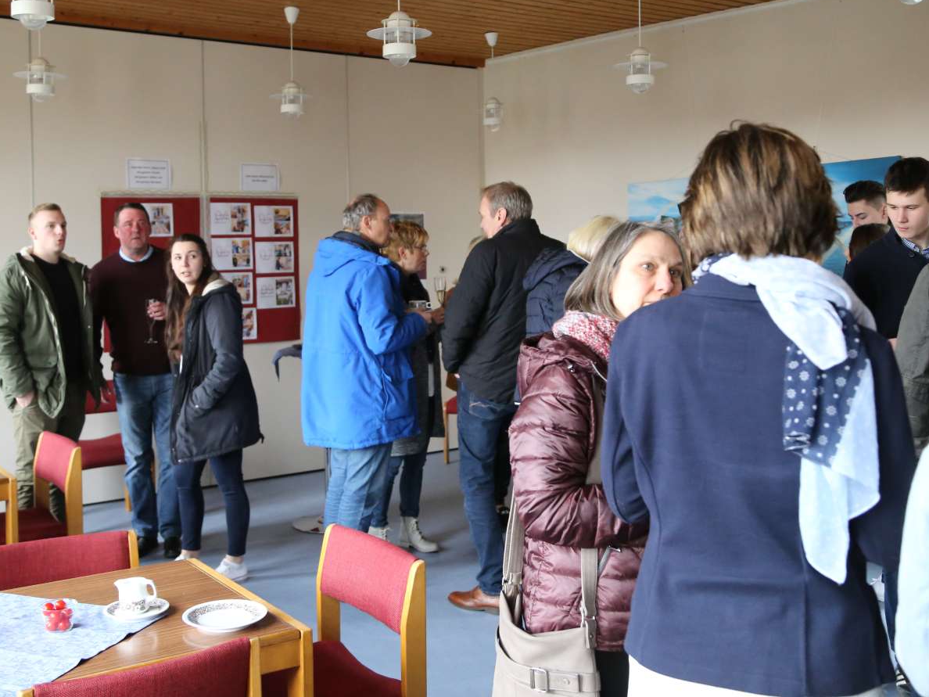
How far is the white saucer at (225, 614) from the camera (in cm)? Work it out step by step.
Edge pixels: (181, 618), (268, 612)
True size ~ 20.4 cm
Size in pixels = sqrt((268 - 181)**2 + (618 - 612)**2) = 87 px
Focal length ~ 970 px
Depth = focal length * true size / size in pixels = 970 * 20.4 / 87 = 227.4 cm
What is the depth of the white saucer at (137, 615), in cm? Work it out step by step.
Edge pixels: (104, 614), (170, 608)
True size ~ 15.7 cm
Size in pixels = sqrt((170 - 104)**2 + (614 - 608)**2) = 66 px
Depth = focal length * true size / size in pixels = 970 * 15.7 / 66 = 230.7 cm
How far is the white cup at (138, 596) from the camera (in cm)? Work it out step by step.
Edge pixels: (117, 594), (157, 594)
True size ~ 9.5 cm
Size in pixels = 157 - 117 = 40 px
Depth = focal length * true size / size in pixels = 970 * 9.5 / 40 = 230.4 cm
